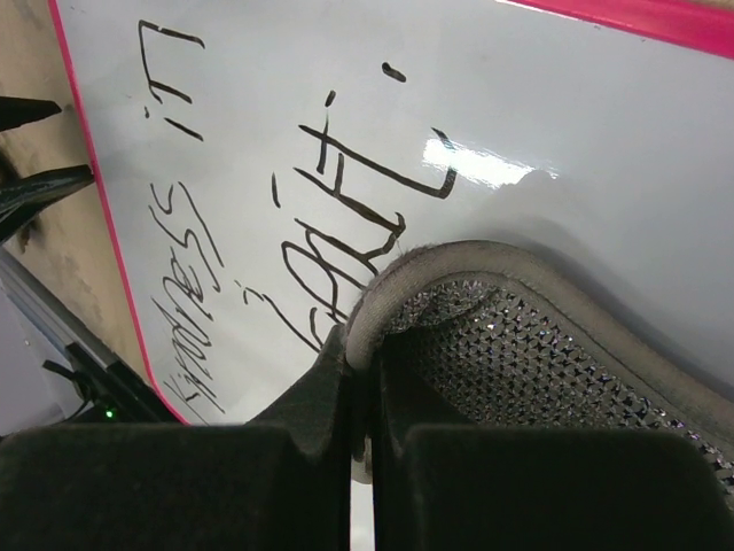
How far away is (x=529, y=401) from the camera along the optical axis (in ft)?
0.35

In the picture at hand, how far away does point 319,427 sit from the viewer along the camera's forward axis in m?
0.07

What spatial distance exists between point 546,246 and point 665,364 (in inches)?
1.29

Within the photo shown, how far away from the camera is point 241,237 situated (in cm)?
18.7

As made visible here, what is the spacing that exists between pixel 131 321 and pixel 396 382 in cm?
29.3

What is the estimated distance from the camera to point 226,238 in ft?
0.64

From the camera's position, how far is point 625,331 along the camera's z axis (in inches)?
3.80

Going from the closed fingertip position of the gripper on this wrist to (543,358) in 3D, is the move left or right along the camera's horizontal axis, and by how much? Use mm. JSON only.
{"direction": "right", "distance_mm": 38}

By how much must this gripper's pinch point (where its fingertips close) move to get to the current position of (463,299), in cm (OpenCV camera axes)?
(2.2, -2.3, -4.0)

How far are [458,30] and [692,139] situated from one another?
0.159 ft

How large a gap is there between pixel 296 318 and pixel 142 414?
0.885ft

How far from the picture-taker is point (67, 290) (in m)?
0.41

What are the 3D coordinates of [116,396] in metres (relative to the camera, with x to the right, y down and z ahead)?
(-0.209, 0.101, 0.413)

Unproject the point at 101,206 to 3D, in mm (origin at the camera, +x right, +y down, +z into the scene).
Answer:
(-147, -38, 276)

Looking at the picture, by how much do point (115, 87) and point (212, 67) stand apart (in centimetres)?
7.2

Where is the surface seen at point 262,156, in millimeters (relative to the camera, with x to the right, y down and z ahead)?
(-33, -37, 158)

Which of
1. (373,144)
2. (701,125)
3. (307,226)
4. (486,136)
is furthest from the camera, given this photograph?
(307,226)

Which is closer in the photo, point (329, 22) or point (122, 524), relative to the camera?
point (122, 524)

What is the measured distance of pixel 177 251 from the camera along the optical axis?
230 millimetres

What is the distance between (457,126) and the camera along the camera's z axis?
0.11 metres

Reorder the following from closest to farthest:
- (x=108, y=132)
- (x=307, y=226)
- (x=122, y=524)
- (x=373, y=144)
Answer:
(x=122, y=524), (x=373, y=144), (x=307, y=226), (x=108, y=132)

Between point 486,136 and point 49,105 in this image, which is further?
point 49,105

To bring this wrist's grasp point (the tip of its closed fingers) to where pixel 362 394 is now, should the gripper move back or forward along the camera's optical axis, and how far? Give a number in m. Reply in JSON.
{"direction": "back", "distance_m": 0.057}

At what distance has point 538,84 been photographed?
0.10 m

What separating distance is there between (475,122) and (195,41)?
0.327ft

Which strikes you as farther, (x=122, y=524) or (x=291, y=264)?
(x=291, y=264)

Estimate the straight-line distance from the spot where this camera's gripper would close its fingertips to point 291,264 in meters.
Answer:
0.05
